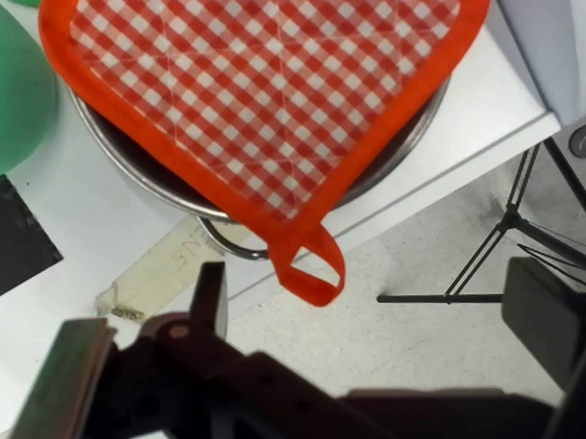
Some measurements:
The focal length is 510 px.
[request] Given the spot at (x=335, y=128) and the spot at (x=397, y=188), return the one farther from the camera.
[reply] The spot at (x=397, y=188)
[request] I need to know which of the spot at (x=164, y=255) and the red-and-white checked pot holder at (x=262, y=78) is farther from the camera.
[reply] The spot at (x=164, y=255)
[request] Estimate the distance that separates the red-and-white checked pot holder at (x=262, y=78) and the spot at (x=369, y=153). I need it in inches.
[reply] 1.6 inches
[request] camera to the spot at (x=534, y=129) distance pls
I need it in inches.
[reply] 8.9 inches
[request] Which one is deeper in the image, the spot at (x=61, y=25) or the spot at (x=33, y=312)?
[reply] The spot at (x=33, y=312)
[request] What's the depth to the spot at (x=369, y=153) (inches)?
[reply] 6.4 inches
